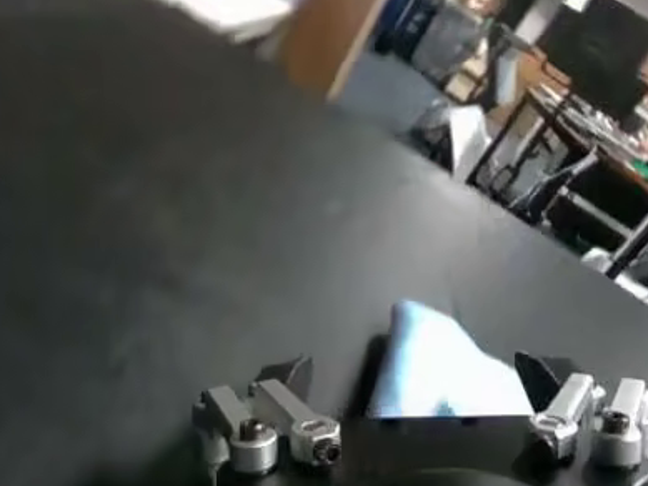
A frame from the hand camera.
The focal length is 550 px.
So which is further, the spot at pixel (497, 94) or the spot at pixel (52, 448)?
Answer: the spot at pixel (497, 94)
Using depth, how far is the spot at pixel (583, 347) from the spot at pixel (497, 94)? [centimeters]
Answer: about 354.8 centimetres
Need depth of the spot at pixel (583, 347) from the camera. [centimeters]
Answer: about 40.3 centimetres
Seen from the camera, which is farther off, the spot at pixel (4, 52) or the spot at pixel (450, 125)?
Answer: the spot at pixel (450, 125)
